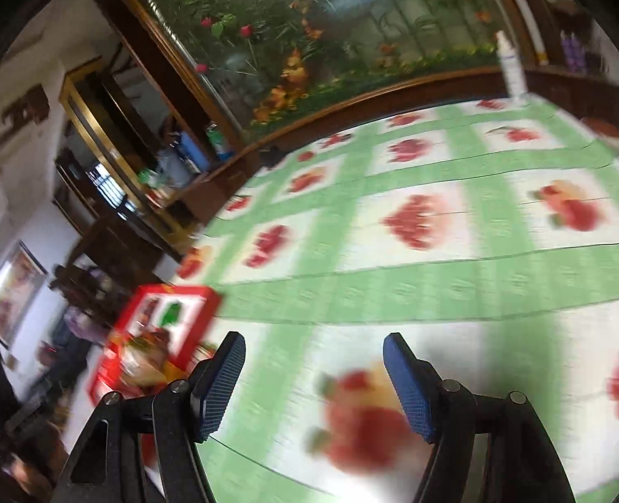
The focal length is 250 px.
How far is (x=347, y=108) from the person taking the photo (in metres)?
1.118

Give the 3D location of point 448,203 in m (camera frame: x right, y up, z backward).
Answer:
(0.152, 0.055, -0.244)

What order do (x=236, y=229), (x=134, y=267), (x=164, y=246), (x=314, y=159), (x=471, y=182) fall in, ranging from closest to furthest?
(x=471, y=182)
(x=236, y=229)
(x=314, y=159)
(x=134, y=267)
(x=164, y=246)

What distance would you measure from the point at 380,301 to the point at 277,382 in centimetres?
11.1

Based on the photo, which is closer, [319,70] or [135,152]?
[319,70]

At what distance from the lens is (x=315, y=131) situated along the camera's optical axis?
1.261 meters

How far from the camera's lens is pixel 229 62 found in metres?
1.109

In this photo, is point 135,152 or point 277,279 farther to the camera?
point 135,152

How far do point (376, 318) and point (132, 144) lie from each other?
244.6 cm

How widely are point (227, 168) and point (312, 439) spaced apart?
1.616 meters

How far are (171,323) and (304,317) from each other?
0.770 feet

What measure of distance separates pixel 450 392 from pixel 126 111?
8.808 ft

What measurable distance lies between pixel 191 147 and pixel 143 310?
150.1 cm

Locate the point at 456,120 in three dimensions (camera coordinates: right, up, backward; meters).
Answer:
(0.285, 0.264, -0.385)

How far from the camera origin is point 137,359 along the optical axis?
0.726ft

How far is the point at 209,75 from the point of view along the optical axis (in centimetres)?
119.3

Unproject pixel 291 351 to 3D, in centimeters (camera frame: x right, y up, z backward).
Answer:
(-1.6, -8.8, -21.0)

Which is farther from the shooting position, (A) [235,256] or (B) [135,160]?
(B) [135,160]

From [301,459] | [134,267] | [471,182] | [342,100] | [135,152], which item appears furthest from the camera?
[135,152]

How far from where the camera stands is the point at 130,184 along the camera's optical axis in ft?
6.005

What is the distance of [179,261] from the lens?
89.5cm

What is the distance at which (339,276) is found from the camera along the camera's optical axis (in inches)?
9.78

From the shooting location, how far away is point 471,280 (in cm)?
17.0
